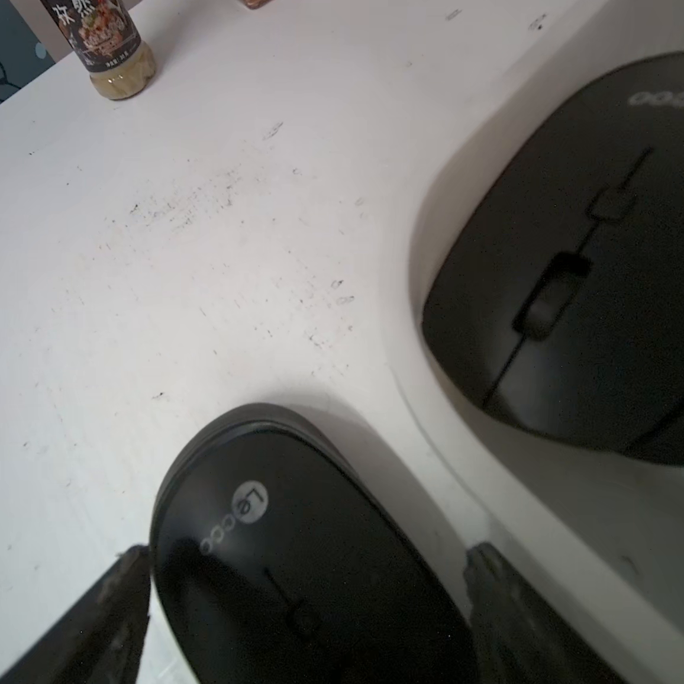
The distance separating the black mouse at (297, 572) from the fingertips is 0.2 in.
